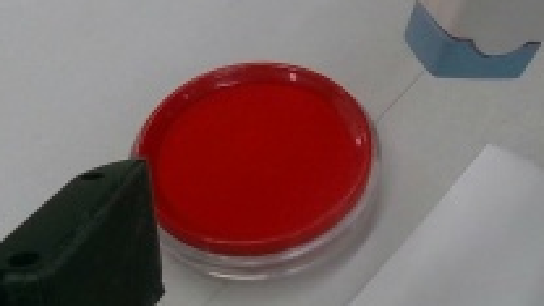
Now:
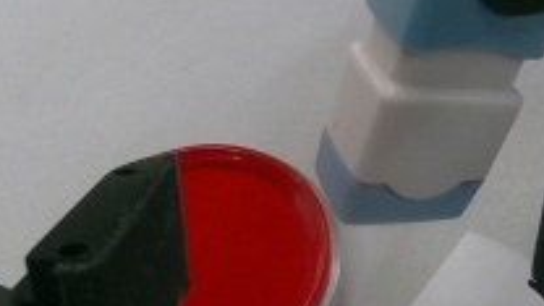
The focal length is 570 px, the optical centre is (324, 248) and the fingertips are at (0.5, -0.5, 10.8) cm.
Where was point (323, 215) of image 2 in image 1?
[363, 117]
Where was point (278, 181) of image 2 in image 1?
[318, 91]
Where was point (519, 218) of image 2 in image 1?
[533, 135]
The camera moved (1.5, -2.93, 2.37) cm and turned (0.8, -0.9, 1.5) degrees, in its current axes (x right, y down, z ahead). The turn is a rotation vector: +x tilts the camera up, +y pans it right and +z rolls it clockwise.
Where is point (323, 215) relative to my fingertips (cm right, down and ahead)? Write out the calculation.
In image 1: (363, 117)
Lens distortion: small
With the camera's turn undone = (363, 117) rotated by (-0.8, 0.9, -1.5) degrees = (369, 124)
Parallax in y = 124 - 215 = -91 px
Pixels from centre = 124 - 248 = -124 px
Depth = (focal length * move down - pixels from centre * move ahead) / parallax = (570 * (-2.93) - (-124) * 2.37) / (-91) = (-1670.1 - (-293.88)) / (-91) = -1376.22 / (-91) = 15.1 cm
Right of the camera = (x - centre x) * depth / focal length = (323 - 324) * 15.1 / 570 = 0.0 cm
Down from the camera = (y - centre y) * depth / focal length = (215 - 248) * 15.1 / 570 = -0.9 cm
From the fingertips = (right, down, depth) - fingertips = (0.0, -0.9, 15.1) - (0.5, -0.5, 10.8) = (-0.5, -0.4, 4.3) cm
Between the fingers? no
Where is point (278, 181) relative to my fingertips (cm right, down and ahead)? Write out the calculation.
In image 1: (318, 91)
Lens distortion: small
With the camera's turn undone = (318, 91) rotated by (-0.8, 0.9, -1.5) degrees = (323, 100)
Parallax in y = 100 - 181 = -81 px
Pixels from centre = 100 - 248 = -148 px
Depth = (focal length * move down - pixels from centre * move ahead) / parallax = (570 * (-2.93) - (-148) * 2.37) / (-81) = (-1670.1 - (-350.76)) / (-81) = -1319.34 / (-81) = 16.3 cm
Right of the camera = (x - centre x) * depth / focal length = (278 - 324) * 16.3 / 570 = -1.3 cm
Down from the camera = (y - centre y) * depth / focal length = (181 - 248) * 16.3 / 570 = -1.9 cm
From the fingertips = (right, down, depth) - fingertips = (-1.3, -1.9, 16.3) - (0.5, -0.5, 10.8) = (-1.8, -1.4, 5.5) cm
Between the fingers? no
